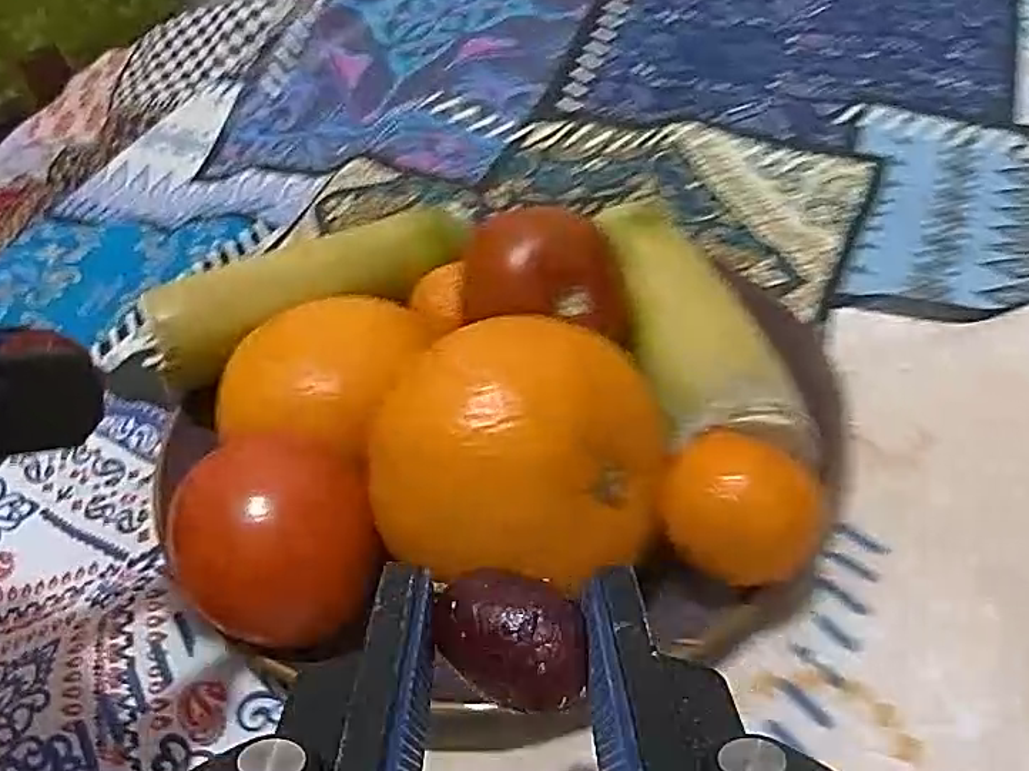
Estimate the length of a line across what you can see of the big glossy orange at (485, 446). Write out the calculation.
True span ≈ 6.4 cm
Edges: (368, 435), (666, 465)
Span in the image = √((666 − 368)² + (465 − 435)²) = 300 px
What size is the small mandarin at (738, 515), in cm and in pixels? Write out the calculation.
True span ≈ 3.1 cm
Edges: (710, 577), (772, 442)
Span in the image = √((772 − 710)² + (577 − 442)²) = 149 px
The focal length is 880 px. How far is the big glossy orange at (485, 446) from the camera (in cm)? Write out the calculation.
Depth = focal length × true span / span in the image = 880 × 6.4 / 300 = 18.8 cm
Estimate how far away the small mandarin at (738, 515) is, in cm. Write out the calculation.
Depth = focal length × true span / span in the image = 880 × 3.1 / 149 = 18.3 cm
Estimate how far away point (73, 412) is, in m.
0.150
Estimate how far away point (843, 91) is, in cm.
35.4
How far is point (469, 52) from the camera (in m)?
0.440
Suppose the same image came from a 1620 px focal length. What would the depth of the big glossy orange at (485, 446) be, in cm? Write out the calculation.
Depth = focal length × true span / span in the image = 1620 × 6.4 / 300 = 34.6 cm
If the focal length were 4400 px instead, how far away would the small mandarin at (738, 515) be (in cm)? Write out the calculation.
Depth = focal length × true span / span in the image = 4400 × 3.1 / 149 = 91.5 cm
